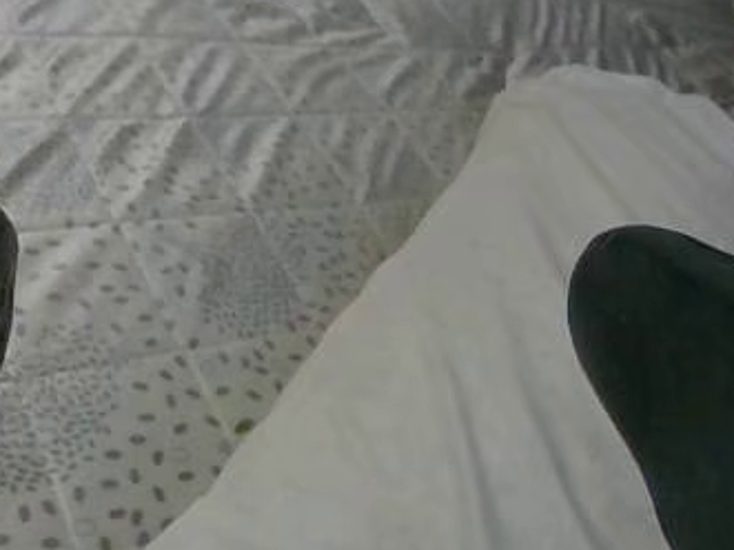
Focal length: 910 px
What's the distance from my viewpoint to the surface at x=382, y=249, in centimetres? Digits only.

64.9

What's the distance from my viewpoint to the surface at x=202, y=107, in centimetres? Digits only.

67.1

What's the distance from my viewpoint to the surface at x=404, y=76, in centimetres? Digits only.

82.3

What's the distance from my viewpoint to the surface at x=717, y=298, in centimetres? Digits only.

8.7

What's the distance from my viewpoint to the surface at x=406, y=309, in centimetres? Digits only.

44.2

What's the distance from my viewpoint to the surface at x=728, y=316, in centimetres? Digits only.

8.4

